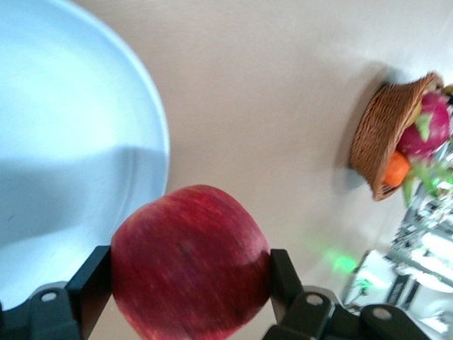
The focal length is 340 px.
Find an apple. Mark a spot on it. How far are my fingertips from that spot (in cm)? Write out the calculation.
Where the fingertips would meet: pixel (191, 273), depth ~ 16.4 cm
Apple: pixel (190, 251), depth ~ 12.7 cm
Forward = object depth - fingertip depth = 12.7 - 16.4 = -3.7 cm
Right of the fingertips ~ 0.2 cm
Down from the fingertips ~ -2.3 cm
Straight-line distance = sqrt(forward**2 + right**2 + down**2) = sqrt((-3.7)**2 + 0.2**2 + (-2.3)**2) = 4.4 cm
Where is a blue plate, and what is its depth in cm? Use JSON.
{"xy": [49, 137], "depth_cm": 17.2}
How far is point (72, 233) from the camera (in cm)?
20.1
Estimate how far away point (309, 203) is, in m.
0.53
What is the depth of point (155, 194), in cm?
21.5
